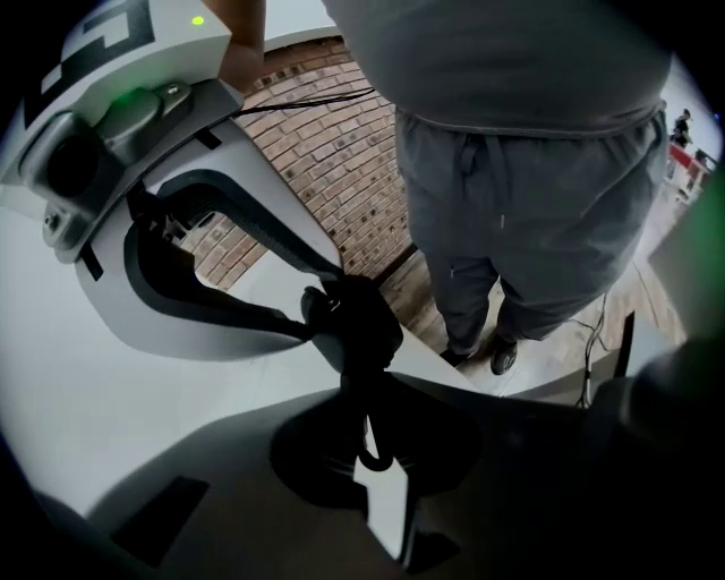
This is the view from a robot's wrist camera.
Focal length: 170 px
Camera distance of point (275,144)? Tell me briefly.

Around 50.9cm.

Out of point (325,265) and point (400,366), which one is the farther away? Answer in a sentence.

Point (400,366) sits farther back.

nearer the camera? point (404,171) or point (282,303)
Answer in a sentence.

The closer one is point (404,171).

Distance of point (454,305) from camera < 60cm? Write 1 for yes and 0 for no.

1

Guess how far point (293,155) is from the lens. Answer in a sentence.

The camera is 56.8cm from point (293,155).

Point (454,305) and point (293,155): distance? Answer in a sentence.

I get 81.7cm.

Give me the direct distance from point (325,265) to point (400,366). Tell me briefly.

Just about 13.4cm.

